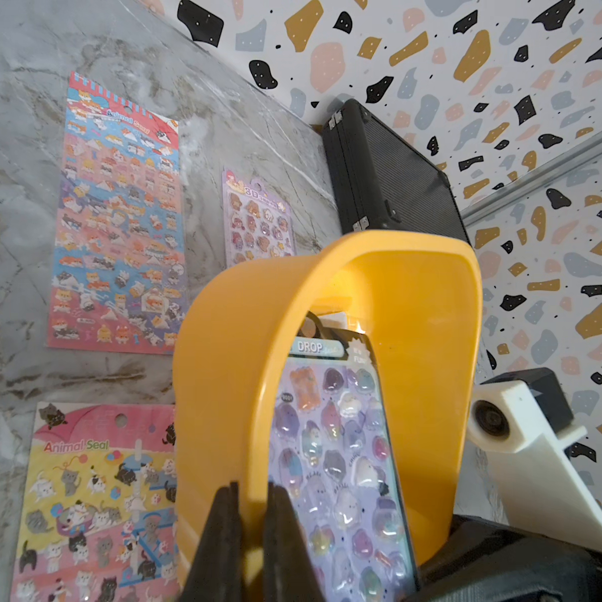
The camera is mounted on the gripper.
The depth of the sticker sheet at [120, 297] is 236 millimeters.
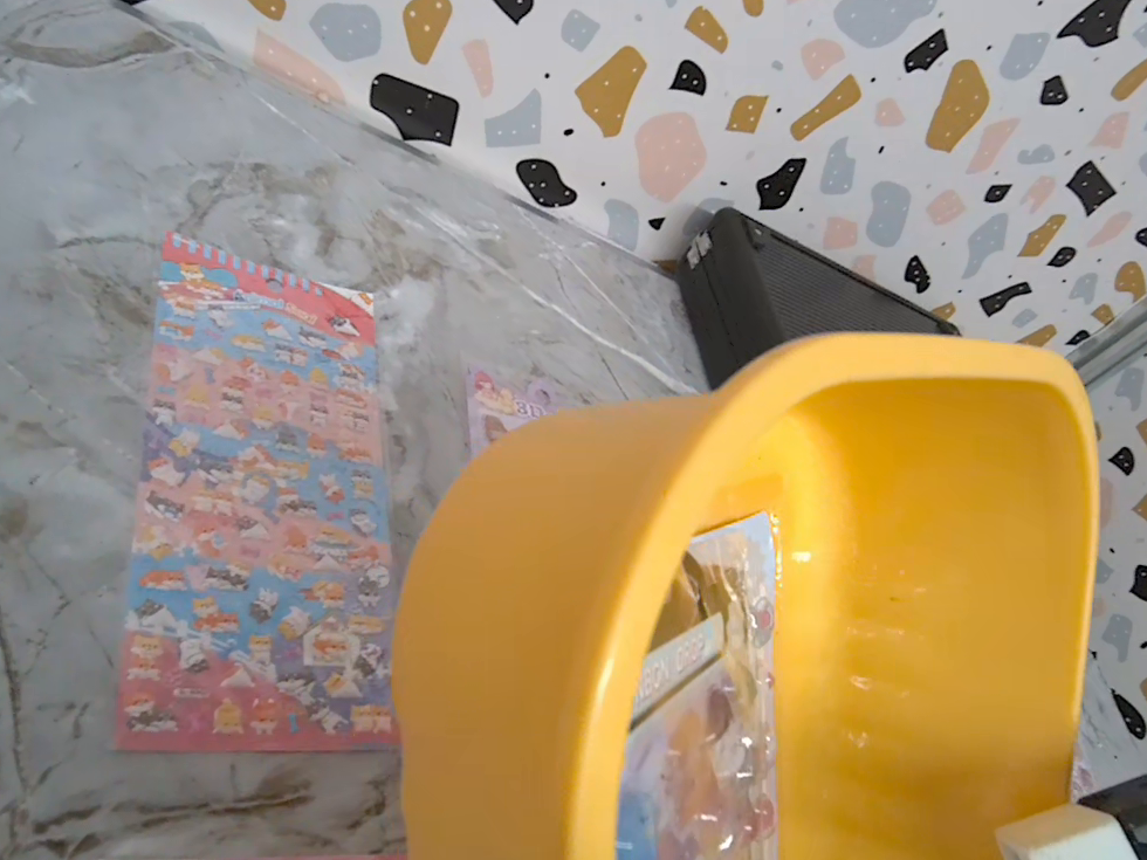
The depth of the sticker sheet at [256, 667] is 272 millimeters.
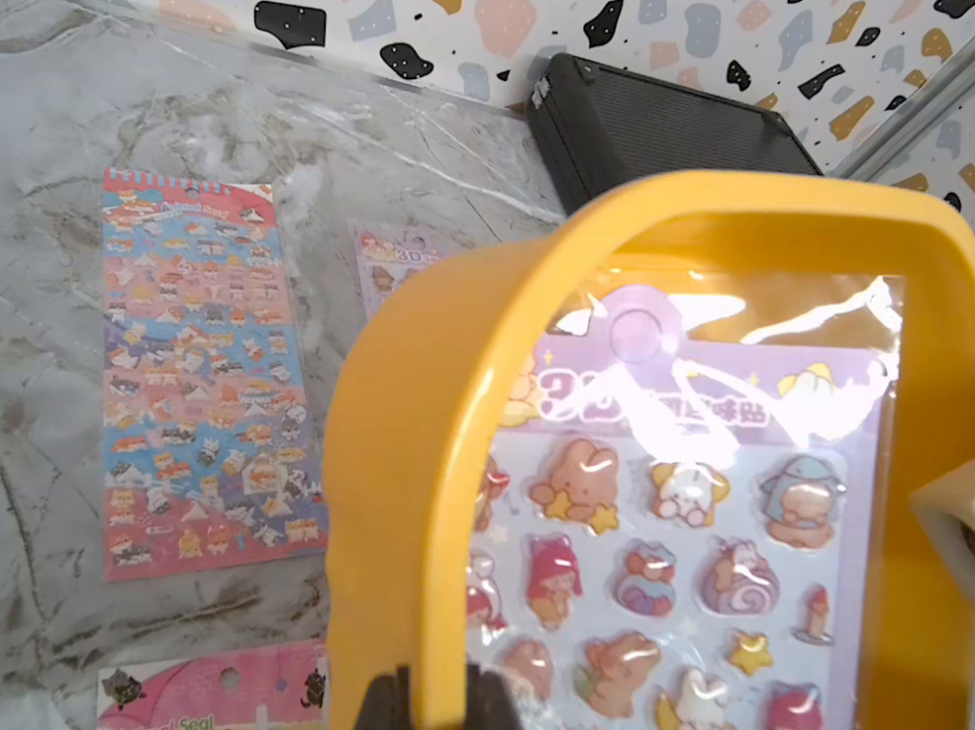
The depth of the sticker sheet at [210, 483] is 299 millimeters.
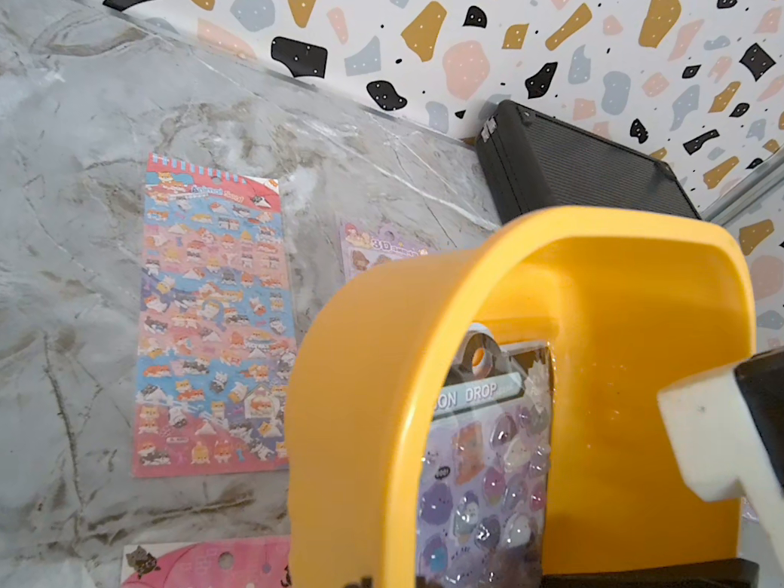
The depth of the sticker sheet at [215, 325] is 312 millimeters.
